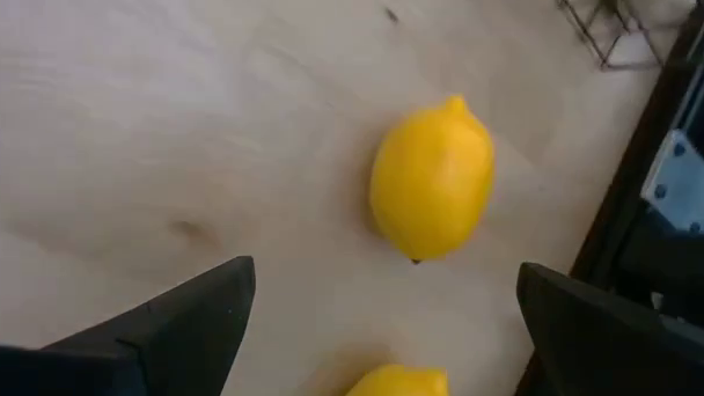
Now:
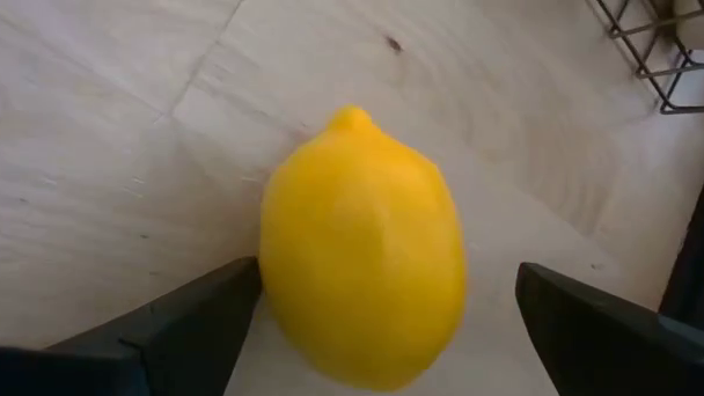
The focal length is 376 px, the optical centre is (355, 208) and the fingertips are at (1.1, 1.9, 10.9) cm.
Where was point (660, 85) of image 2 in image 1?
[600, 48]
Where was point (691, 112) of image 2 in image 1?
[626, 70]
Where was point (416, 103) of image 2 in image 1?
[408, 62]
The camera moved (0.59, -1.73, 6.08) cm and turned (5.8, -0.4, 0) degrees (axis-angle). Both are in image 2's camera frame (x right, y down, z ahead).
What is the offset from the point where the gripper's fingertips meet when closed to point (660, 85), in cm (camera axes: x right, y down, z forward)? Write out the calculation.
In image 1: (600, 48)
Lens distortion: small
Without the rotation = (600, 48) rotated by (-5.8, 0.4, 0) degrees = (595, 91)
Disparity in x = 595 - 660 = -65 px
Pixels from centre = 595 - 355 = 240 px
Depth = (focal length * move right - pixels from centre * move ahead) / disparity = (376 * 0.59 - 240 * 6.08) / (-65) = (221.84 - 1459.2) / (-65) = -1237.36 / (-65) = 19.0 cm
Right of the camera ~ 15.6 cm
Down from the camera ~ -6.4 cm
From the fingertips = (right, down, depth) - fingertips = (15.6, -6.4, 19.0) - (1.1, 1.9, 10.9) = (14.5, -8.3, 8.1) cm
Would closing now pinch that exact spot? no
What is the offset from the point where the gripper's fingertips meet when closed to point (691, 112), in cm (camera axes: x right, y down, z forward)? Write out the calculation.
In image 1: (626, 70)
Lens distortion: small
Without the rotation = (626, 70) rotated by (-5.8, 0.4, 0) degrees = (621, 111)
Disparity in x = 621 - 691 = -70 px
Pixels from centre = 621 - 355 = 266 px
Depth = (focal length * move right - pixels from centre * move ahead) / disparity = (376 * 0.59 - 266 * 6.08) / (-70) = (221.84 - 1617.28) / (-70) = -1395.44 / (-70) = 19.9 cm
Right of the camera ~ 18.0 cm
Down from the camera ~ -5.2 cm
From the fingertips = (right, down, depth) - fingertips = (18.0, -5.2, 19.9) - (1.1, 1.9, 10.9) = (16.9, -7.1, 9.0) cm
Would closing now pinch that exact spot? no
